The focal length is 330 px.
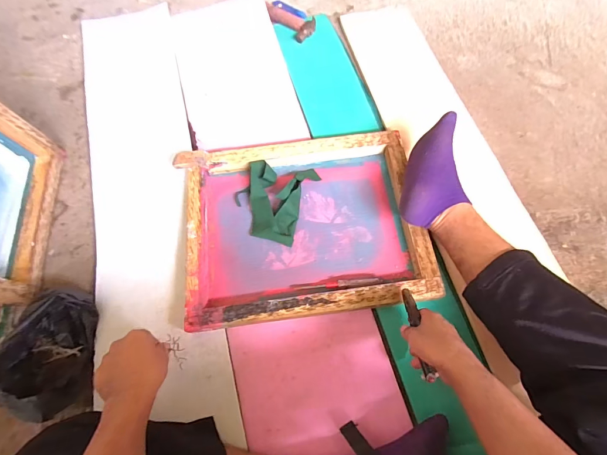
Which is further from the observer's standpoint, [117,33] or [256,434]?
[117,33]

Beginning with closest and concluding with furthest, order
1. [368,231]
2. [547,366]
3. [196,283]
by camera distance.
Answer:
[547,366]
[196,283]
[368,231]

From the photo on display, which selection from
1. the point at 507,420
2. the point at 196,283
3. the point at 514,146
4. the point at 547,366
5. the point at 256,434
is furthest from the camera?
the point at 514,146

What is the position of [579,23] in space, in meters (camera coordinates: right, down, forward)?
(0.728, -0.539, 0.878)

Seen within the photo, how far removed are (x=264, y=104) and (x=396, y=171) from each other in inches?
14.57

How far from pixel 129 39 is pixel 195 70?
0.227 metres

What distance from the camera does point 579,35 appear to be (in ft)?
2.825

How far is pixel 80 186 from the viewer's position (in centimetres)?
74.7

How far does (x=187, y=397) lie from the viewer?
22.28 inches

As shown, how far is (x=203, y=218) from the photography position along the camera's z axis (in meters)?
0.677

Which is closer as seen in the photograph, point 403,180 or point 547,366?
point 547,366

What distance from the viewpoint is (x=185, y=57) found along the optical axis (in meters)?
0.855

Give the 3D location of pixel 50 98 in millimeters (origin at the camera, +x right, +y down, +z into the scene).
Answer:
(-633, -322, 826)

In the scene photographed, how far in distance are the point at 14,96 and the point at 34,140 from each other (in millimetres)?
251

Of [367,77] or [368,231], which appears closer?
[368,231]

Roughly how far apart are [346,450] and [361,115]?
674mm

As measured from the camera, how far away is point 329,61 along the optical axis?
84.0cm

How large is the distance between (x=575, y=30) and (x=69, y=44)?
134.5 centimetres

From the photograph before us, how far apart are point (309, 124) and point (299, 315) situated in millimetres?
453

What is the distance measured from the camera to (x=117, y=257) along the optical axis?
669mm

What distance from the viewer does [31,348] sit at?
57.3 centimetres

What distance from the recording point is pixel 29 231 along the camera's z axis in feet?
2.185

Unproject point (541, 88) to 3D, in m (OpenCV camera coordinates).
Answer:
(0.583, -0.339, 0.813)
